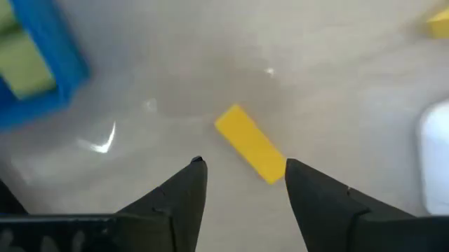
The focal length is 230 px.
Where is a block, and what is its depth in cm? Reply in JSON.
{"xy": [236, 126], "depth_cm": 18.3}
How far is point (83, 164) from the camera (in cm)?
19.3
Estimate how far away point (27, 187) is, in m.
0.194
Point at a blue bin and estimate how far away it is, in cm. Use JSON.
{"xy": [38, 15], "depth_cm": 13.9}
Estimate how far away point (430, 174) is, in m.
0.209
